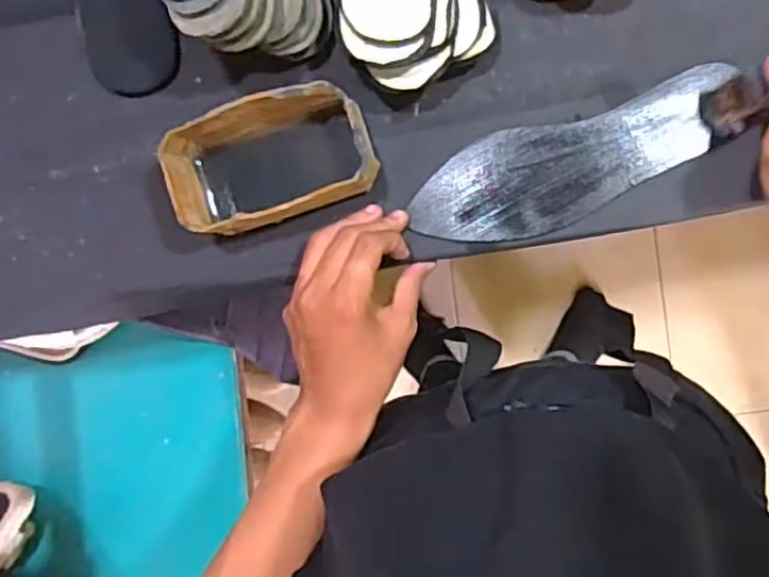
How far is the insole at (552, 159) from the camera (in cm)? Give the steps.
Edge pixels: (408, 225), (707, 125)
Actual span ≈ 22.9 cm
Span in pixels = √((707 - 408)² + (225 - 125)²) = 315 px
Focal length ≈ 720 px
Distance from the camera = focal length · actual span / span in pixels = 720 · 22.9 / 315 = 52.3 cm
